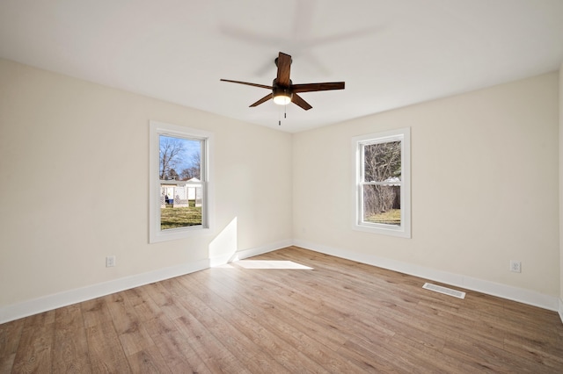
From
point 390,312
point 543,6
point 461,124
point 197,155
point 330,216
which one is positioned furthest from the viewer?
point 330,216

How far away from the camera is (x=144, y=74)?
8.66 ft

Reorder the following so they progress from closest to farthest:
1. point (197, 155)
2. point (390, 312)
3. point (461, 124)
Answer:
1. point (390, 312)
2. point (461, 124)
3. point (197, 155)

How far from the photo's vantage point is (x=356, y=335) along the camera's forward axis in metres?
2.12

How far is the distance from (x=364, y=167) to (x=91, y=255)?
13.9 ft

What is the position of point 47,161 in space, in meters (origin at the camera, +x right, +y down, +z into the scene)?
(-2.52, -0.27, 2.56)

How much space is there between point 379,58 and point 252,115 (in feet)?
7.47

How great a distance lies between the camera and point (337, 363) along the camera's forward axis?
5.86 feet

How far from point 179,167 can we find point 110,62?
163cm

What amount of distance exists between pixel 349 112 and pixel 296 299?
297cm

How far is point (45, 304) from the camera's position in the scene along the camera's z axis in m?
2.51

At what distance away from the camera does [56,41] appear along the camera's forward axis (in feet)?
6.81

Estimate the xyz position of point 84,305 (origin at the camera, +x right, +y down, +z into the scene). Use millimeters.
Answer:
(-2198, 1327, 2633)

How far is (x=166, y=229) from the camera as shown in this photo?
11.7ft

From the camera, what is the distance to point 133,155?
10.3ft

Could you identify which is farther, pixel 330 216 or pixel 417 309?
pixel 330 216

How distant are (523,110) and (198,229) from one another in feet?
15.0

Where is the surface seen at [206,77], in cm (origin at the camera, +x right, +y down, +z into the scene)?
(-87, -126, 272)

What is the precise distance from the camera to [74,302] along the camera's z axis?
2.67 m

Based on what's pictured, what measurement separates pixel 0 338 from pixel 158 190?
77.8 inches

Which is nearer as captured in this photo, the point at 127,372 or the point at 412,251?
the point at 127,372

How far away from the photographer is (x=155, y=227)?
3.33 m

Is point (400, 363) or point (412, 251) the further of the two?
point (412, 251)
